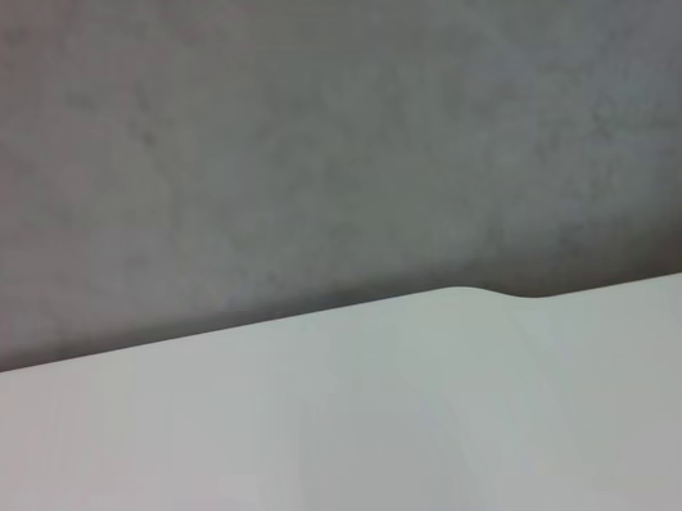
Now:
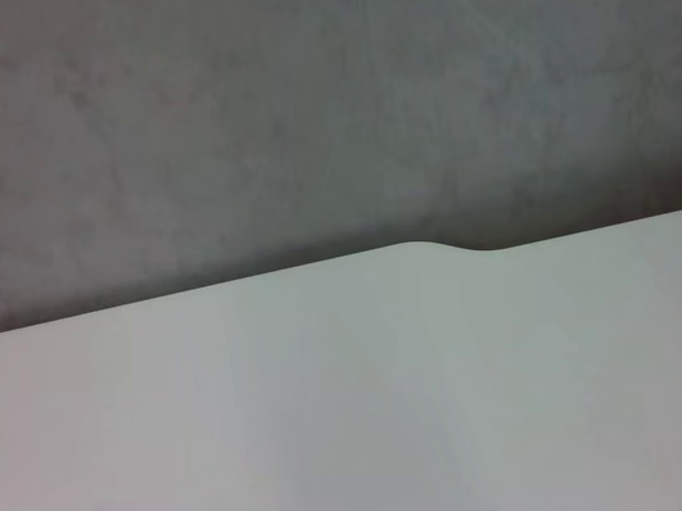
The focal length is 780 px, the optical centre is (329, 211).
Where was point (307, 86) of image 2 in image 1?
[362, 133]
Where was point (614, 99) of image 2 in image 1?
[660, 154]
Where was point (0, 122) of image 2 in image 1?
[72, 159]
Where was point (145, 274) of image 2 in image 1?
[196, 309]
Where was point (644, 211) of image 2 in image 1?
out of view
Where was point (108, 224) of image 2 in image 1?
[165, 259]
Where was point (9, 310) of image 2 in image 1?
[64, 339]
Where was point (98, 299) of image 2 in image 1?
[149, 333]
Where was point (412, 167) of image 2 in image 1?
[460, 214]
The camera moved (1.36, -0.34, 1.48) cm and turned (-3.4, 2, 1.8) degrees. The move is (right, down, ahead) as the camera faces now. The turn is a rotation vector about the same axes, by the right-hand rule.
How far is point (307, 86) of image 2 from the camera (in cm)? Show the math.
Match in image 1: (362, 133)
Lens distortion: small
Without the rotation = (362, 133) rotated by (3.4, -2, -1.8) degrees = (332, 85)
Parallax in x = 332 - 307 = 25 px
Pixels from centre = 332 - 329 = 3 px
Depth = (focal length * move right - pixels from centre * move ahead) / parallax = (780 * 1.36 - 3 * 1.48) / 25 = (1060.8 - 4.44) / 25 = 1056.36 / 25 = 42.3 cm
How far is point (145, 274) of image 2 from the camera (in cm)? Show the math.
Match in image 1: (196, 309)
Lens distortion: small
Without the rotation = (196, 309) rotated by (3.4, -2, -1.8) degrees = (171, 267)
Parallax in x = 171 - 145 = 26 px
Pixels from centre = 171 - 329 = -158 px
Depth = (focal length * move right - pixels from centre * move ahead) / parallax = (780 * 1.36 - (-158) * 1.48) / 26 = (1060.8 - (-233.84)) / 26 = 1294.64 / 26 = 49.8 cm
